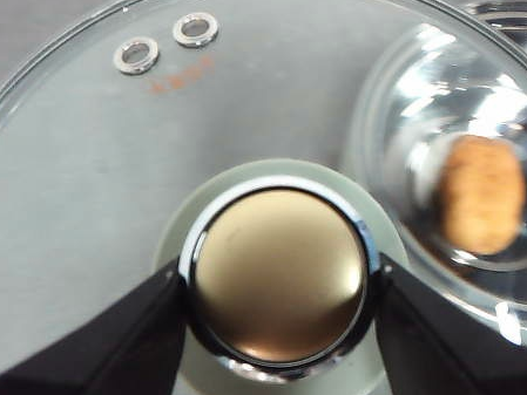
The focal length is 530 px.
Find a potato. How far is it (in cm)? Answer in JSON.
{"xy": [484, 186], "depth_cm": 38.5}
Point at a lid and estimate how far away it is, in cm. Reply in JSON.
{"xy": [213, 70], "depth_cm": 49.1}
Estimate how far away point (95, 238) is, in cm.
44.8
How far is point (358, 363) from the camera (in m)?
0.120
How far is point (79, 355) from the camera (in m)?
0.084
